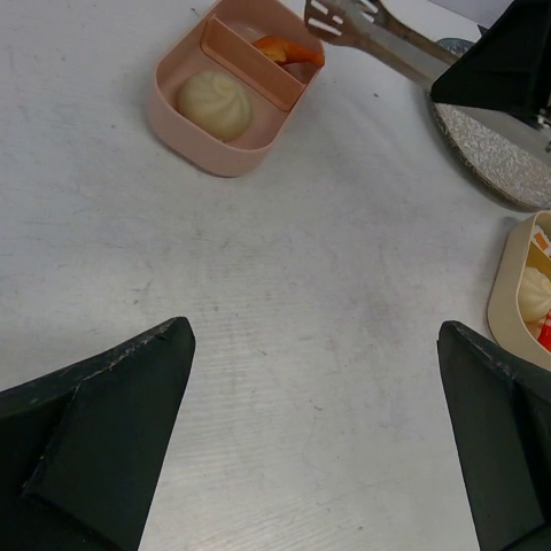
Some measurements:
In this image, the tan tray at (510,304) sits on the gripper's right.
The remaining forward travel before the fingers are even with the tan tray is 6.9 in.
